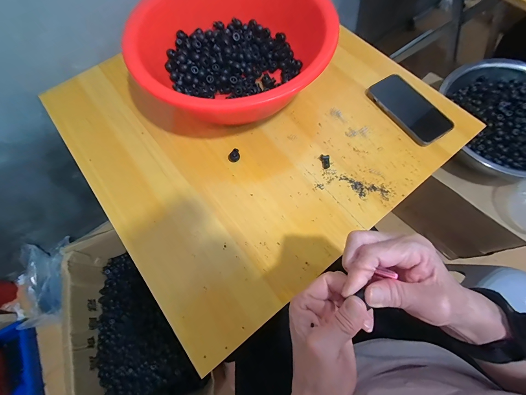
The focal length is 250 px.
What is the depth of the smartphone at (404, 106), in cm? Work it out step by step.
Opposite edges: (378, 81), (440, 137)
Physical size parallel to the image plane ≈ 15.0 cm
Size in pixels = sqrt((440 - 378)^2 + (137 - 81)^2) = 84 px
Depth = focal length * physical size / size in pixels = 250 * 15.0 / 84 = 44.6 cm
